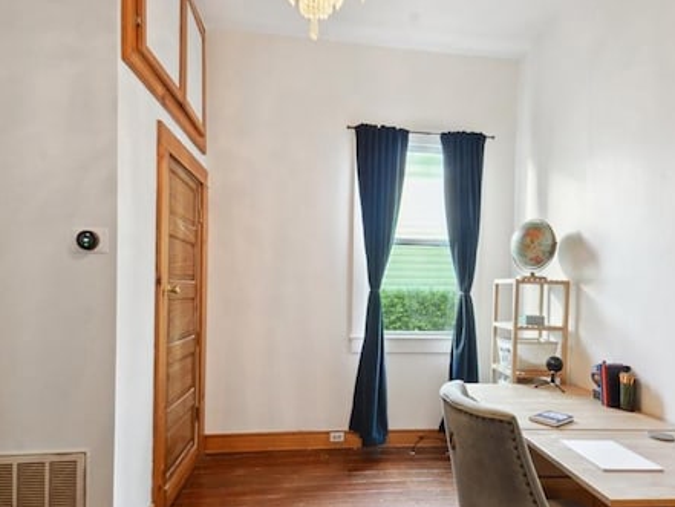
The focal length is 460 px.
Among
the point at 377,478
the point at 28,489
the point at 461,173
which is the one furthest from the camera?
the point at 461,173

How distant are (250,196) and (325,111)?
0.85 m

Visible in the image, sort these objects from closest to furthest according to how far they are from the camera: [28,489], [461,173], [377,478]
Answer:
1. [28,489]
2. [377,478]
3. [461,173]

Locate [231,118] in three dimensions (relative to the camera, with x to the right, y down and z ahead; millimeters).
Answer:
(-740, -966, 3457)

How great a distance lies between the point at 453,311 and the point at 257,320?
1.49m

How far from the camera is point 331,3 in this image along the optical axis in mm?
1946

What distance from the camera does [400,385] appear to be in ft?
11.2

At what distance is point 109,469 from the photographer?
6.43 ft

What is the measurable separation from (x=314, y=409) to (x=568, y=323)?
1892 millimetres

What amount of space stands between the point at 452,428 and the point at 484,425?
0.64 feet

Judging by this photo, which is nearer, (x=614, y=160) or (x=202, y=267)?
(x=614, y=160)

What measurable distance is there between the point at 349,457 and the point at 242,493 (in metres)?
0.81

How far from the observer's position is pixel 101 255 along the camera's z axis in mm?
1997

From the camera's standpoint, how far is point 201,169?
3.21 meters

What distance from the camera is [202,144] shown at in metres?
3.30

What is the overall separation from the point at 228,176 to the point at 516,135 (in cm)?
224

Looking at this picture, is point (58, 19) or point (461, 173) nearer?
point (58, 19)

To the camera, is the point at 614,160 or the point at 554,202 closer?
the point at 614,160

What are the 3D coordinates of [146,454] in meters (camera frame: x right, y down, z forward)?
(-0.92, 0.98, 2.31)

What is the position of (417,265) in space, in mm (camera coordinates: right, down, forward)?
(639, 100, 3536)

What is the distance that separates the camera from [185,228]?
2.98m

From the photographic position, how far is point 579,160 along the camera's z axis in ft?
8.52

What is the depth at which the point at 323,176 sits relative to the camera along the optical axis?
3469 mm
